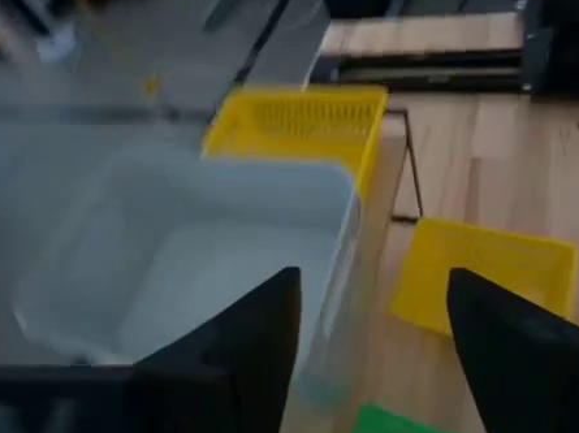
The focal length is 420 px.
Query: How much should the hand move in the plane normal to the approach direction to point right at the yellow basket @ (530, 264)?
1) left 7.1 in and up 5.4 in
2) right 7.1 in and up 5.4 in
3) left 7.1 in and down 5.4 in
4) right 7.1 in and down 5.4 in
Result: 4
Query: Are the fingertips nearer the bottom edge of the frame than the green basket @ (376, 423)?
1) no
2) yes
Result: 1
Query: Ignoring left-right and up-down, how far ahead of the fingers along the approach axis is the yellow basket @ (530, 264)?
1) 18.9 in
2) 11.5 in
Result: 2
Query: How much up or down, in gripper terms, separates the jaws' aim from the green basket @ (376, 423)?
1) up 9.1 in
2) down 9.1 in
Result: 2
